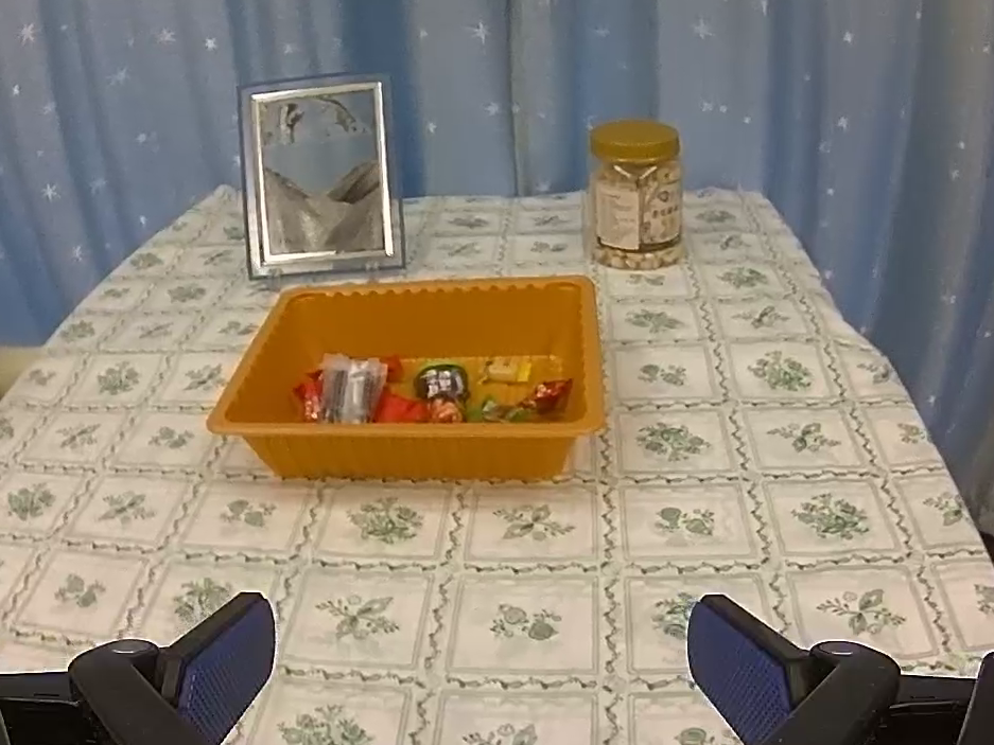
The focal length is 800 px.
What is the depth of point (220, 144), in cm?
105.8
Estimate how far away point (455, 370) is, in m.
0.64
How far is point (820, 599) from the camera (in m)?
0.44
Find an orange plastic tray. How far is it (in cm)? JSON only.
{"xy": [510, 317], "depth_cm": 67.5}
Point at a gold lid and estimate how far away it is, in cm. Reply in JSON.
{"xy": [622, 140], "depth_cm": 76.8}
